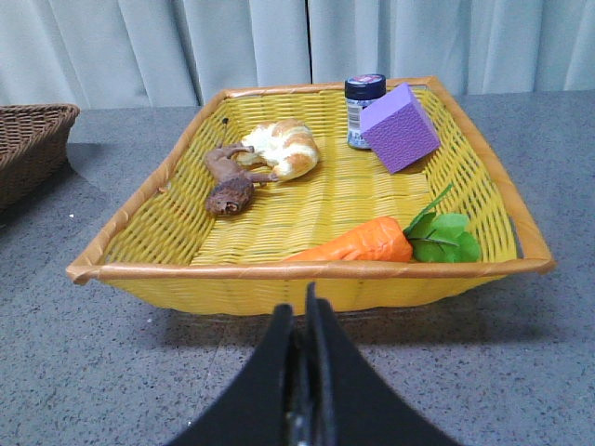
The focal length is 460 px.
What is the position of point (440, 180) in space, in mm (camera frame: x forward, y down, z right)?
(441, -30, 140)

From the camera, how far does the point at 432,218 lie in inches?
13.79

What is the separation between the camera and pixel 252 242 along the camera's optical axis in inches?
16.17

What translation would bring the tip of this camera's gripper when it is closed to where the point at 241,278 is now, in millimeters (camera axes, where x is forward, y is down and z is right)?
(154, 7, -35)

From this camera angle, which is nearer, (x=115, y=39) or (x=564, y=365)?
(x=564, y=365)

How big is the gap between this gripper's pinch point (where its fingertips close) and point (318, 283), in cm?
16.2

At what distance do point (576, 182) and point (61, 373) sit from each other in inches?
19.38

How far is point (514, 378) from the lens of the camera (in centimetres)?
28.4

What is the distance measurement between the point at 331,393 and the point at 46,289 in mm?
393

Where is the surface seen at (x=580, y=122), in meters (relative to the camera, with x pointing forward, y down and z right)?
(0.592, -0.116, 0.367)

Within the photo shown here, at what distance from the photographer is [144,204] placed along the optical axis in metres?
0.375

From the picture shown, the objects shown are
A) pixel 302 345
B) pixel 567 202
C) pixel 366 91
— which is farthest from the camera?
pixel 366 91

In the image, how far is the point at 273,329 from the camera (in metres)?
0.097

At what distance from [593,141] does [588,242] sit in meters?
0.216

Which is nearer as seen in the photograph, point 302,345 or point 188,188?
point 302,345

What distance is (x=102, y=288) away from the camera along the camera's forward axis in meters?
0.392

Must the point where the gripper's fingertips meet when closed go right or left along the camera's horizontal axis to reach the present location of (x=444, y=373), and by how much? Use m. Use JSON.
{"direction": "right", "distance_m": 0.092}

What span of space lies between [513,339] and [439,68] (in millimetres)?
501

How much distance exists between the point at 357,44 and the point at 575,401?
55.8cm

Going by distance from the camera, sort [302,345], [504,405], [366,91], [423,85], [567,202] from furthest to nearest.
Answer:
[423,85] → [366,91] → [567,202] → [504,405] → [302,345]

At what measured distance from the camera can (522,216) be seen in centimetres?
29.9

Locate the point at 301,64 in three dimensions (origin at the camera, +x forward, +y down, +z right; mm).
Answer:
(708, -228, 11)

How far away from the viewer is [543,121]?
60.2 centimetres

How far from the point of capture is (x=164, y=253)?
36.7cm

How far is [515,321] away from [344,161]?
27.3 centimetres

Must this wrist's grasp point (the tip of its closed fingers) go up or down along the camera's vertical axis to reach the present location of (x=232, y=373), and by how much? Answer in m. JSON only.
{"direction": "down", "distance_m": 0.075}

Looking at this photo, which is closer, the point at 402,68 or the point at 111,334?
the point at 111,334
